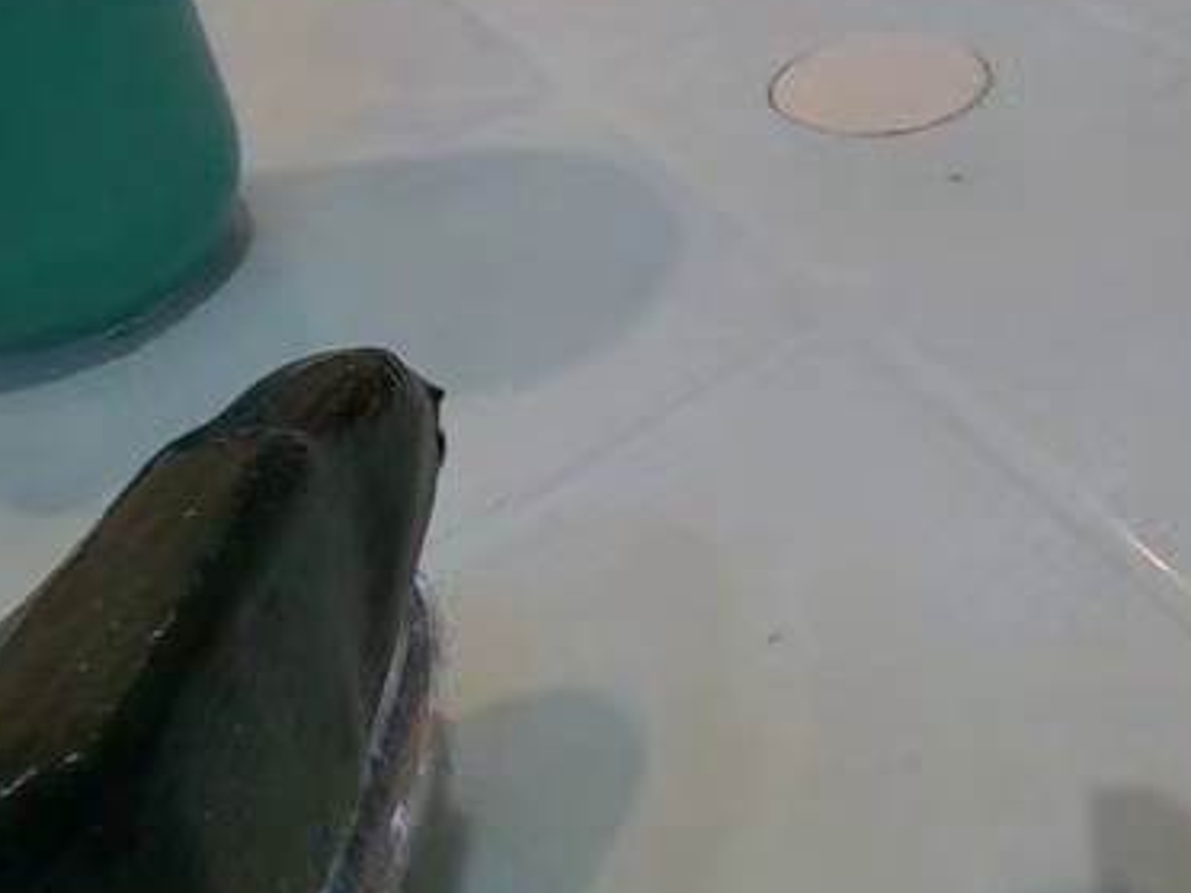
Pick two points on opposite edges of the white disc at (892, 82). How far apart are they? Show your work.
True size ≈ 4.8 cm
Opposite edges: (769, 92), (986, 75)
Size in the image = √((986 − 769)² + (92 − 75)²) = 218 px
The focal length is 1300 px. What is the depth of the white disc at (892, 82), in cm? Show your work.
Distance = focal length × true size / size in the image = 1300 × 4.8 / 218 = 28.6 cm
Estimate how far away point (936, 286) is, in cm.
22.6
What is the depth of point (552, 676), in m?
0.170
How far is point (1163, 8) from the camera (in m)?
0.301
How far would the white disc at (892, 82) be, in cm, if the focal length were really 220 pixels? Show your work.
Distance = focal length × true size / size in the image = 220 × 4.8 / 218 = 4.8 cm
